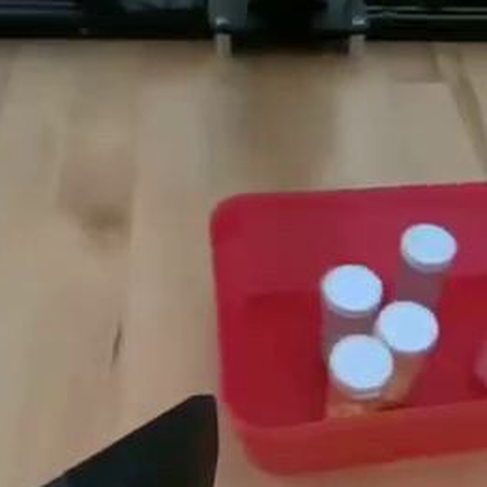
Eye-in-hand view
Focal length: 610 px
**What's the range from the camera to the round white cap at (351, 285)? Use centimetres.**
27.7 cm

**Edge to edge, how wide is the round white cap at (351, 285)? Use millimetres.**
26 mm

